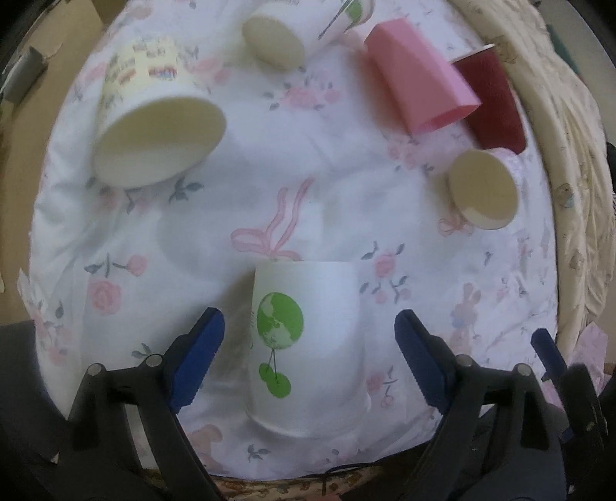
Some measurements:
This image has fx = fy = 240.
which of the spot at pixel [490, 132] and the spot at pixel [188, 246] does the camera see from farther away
the spot at pixel [490, 132]

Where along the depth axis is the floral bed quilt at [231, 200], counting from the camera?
~13.1 centimeters

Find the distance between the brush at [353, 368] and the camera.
not in view

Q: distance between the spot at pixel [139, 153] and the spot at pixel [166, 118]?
~2.9 centimeters

